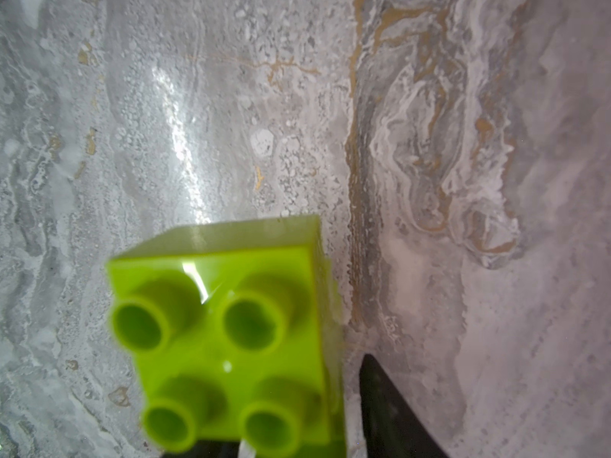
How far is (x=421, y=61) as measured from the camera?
93 mm

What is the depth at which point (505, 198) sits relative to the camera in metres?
0.101

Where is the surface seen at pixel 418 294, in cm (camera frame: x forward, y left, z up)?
(11.5, -5.0, -2.7)

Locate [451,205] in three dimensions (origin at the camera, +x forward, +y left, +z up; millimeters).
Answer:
(104, -58, 9)

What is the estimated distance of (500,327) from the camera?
0.114m

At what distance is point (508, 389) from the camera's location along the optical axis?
4.77 inches

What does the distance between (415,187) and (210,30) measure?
10.0 centimetres

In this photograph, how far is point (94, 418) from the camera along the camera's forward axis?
0.164 metres

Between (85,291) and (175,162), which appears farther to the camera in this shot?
(85,291)

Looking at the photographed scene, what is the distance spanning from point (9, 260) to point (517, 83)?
25.6cm

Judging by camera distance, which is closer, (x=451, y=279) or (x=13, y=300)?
(x=451, y=279)

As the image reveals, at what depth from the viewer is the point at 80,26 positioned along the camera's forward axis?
105mm

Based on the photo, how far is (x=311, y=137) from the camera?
0.105 meters

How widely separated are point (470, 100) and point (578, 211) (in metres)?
0.057

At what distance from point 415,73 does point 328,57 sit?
32mm

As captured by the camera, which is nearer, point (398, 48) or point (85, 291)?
point (398, 48)

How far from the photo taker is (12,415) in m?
0.174

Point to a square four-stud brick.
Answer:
(218, 337)
